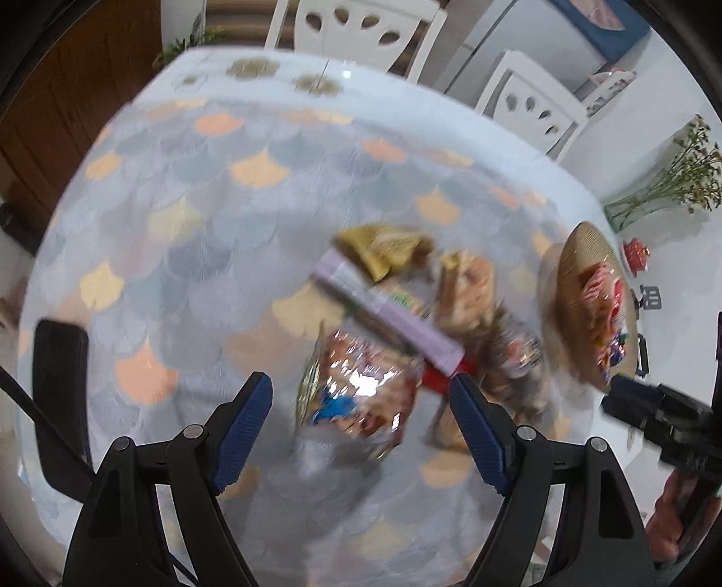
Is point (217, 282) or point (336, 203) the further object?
point (336, 203)

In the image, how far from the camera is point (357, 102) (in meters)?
0.328

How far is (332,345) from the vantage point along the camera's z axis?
0.631 feet

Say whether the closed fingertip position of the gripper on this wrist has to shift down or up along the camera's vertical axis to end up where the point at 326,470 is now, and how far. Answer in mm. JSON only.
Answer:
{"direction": "down", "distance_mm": 94}

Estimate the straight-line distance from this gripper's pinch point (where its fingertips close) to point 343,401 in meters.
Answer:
0.055

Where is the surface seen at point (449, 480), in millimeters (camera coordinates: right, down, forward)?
(84, 166, 209)

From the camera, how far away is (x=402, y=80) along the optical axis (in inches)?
15.48

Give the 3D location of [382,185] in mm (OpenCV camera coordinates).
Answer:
(25, -121, 273)

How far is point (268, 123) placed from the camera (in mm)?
253

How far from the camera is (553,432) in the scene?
0.860 feet

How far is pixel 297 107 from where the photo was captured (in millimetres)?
288

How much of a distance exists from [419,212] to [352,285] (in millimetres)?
128

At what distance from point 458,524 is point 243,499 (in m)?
0.204

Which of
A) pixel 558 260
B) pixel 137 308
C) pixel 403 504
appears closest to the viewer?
pixel 137 308

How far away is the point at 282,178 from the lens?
0.785 ft

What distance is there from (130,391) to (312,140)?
29.5 cm

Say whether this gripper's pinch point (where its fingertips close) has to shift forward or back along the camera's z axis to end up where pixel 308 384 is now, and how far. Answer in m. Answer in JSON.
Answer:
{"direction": "forward", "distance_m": 0.064}

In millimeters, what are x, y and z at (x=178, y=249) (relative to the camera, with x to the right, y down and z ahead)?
(-149, -43, 192)

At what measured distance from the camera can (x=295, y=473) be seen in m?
0.176

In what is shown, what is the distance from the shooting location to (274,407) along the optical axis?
0.614ft

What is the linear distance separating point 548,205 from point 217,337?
21.86 inches

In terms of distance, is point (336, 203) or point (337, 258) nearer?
point (337, 258)

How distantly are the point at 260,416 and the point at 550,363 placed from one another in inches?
13.48

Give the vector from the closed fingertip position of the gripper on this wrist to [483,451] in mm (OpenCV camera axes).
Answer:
(41, 14, -56)

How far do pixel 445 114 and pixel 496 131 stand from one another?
14.2cm

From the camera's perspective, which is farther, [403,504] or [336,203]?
[336,203]

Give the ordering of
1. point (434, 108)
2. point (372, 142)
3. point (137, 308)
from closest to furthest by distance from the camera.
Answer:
point (137, 308), point (372, 142), point (434, 108)
